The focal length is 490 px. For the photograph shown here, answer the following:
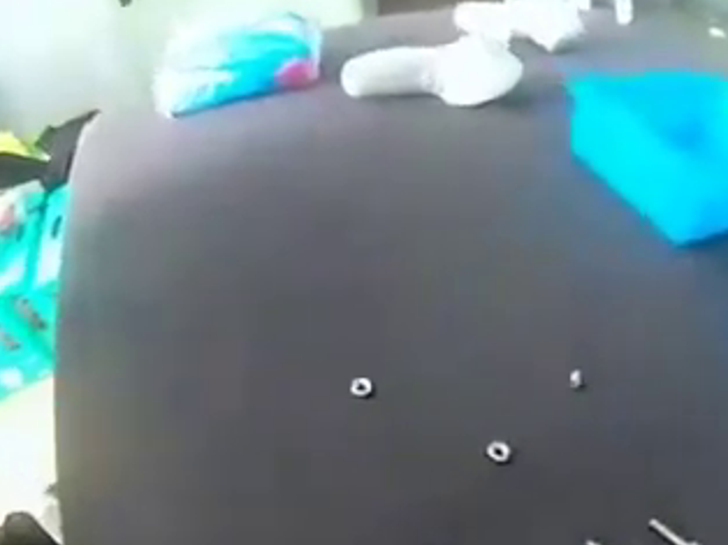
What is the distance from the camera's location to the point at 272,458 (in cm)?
18.9

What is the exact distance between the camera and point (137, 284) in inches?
10.61

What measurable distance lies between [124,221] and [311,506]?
0.787ft

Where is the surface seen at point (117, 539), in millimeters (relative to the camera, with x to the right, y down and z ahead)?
(-111, 107, 170)

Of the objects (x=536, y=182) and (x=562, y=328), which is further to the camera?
(x=536, y=182)

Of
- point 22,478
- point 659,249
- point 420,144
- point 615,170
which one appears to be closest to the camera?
point 659,249

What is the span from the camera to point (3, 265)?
1.020 metres

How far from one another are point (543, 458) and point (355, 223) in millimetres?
161

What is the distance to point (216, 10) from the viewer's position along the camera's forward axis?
1361 millimetres

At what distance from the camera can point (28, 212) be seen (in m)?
1.160

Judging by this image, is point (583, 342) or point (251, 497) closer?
point (251, 497)

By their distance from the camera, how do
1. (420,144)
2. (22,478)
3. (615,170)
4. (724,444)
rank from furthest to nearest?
(22,478)
(420,144)
(615,170)
(724,444)

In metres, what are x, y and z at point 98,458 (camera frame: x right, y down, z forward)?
(-0.129, 0.079, 0.197)

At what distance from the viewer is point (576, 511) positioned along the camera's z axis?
0.159 m

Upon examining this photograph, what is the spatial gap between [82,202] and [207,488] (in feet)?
0.884

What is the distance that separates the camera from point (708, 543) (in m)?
0.140

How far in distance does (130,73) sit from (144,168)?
1.373 metres

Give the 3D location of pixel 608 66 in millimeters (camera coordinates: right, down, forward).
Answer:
(230, -221, 419)

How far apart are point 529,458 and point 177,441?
0.152 meters

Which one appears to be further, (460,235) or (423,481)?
(460,235)

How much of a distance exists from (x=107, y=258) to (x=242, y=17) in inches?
9.38

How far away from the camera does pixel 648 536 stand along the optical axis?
147 millimetres

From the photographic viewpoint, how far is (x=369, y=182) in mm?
302
